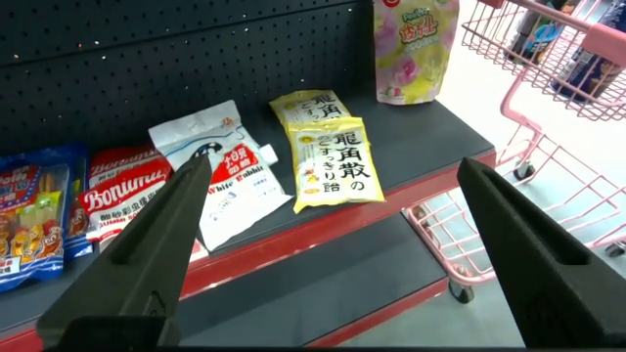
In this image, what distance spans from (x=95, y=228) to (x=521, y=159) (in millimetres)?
1197

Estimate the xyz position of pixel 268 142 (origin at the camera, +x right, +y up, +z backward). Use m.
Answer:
(-0.079, 0.071, -0.570)

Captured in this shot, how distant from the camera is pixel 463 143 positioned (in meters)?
0.573

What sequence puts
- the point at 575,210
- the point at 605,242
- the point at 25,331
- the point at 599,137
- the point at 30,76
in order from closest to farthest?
1. the point at 25,331
2. the point at 30,76
3. the point at 605,242
4. the point at 575,210
5. the point at 599,137

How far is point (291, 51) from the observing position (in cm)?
59.5

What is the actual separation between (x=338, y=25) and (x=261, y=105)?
211mm

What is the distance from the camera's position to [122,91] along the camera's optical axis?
0.517m

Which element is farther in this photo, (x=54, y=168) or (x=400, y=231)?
(x=400, y=231)

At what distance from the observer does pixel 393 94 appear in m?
0.635

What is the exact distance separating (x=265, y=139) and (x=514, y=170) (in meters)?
0.980

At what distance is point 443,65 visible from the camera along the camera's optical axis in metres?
0.625

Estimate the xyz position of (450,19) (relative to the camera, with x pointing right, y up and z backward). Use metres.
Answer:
(0.256, 0.305, -0.593)

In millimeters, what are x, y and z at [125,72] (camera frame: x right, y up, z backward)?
(-295, 173, -500)

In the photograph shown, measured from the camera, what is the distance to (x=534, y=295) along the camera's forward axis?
0.084m

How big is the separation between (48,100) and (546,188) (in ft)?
4.962

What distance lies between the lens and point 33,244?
398 mm

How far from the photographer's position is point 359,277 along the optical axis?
82.2 centimetres

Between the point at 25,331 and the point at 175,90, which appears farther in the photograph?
the point at 175,90

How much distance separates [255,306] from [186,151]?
45.2 cm

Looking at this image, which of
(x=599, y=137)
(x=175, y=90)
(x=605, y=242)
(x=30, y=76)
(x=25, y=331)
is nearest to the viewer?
(x=25, y=331)

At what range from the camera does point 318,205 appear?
457 millimetres

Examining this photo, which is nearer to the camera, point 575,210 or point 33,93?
point 33,93

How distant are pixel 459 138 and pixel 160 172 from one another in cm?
50.3
